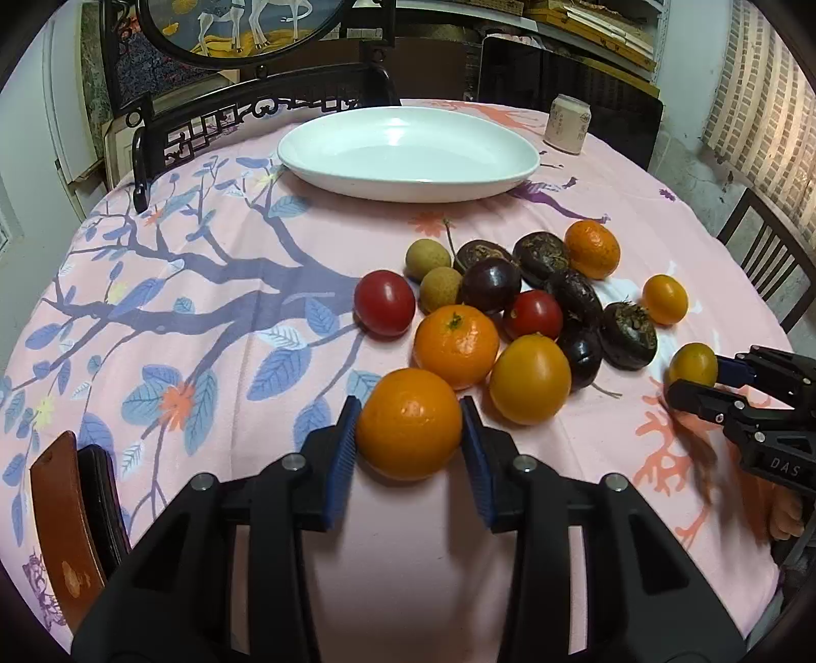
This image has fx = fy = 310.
Which one's nearer, the orange at (409, 424) or the white plate at (386, 153)?
(a) the white plate (b) the orange
Answer: b
Is the breadth of the orange at (409, 424) smaller than 6.8 cm?
(a) No (b) Yes
Answer: b
